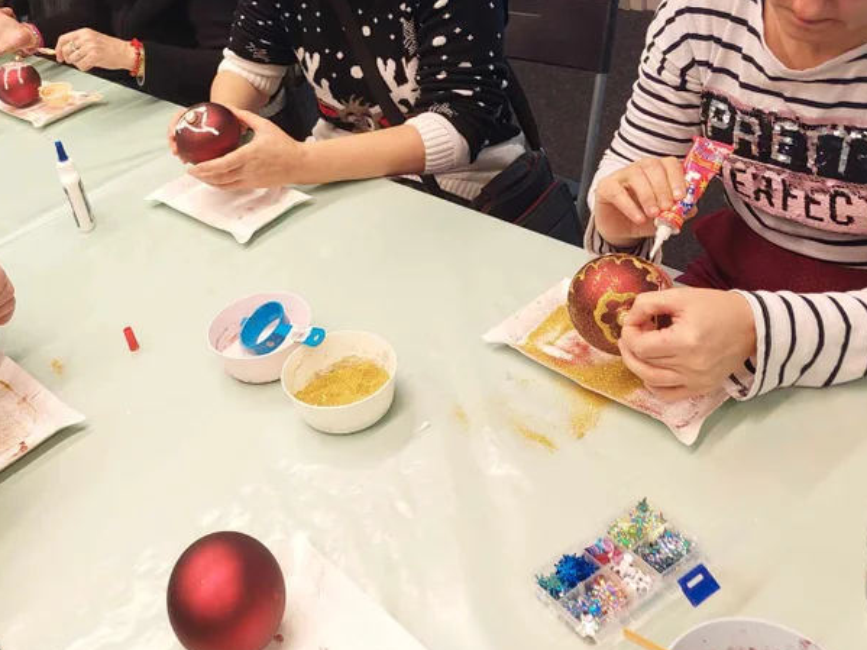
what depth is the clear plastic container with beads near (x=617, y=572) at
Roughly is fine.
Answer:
0.84 metres
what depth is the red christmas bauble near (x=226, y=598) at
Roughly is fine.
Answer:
0.81 metres
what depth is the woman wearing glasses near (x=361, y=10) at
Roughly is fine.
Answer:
1.62 metres
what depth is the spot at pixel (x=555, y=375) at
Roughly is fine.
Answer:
1.04 metres
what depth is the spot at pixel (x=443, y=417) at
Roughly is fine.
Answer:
1.02 metres
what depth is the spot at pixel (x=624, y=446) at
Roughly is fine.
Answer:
0.95 metres
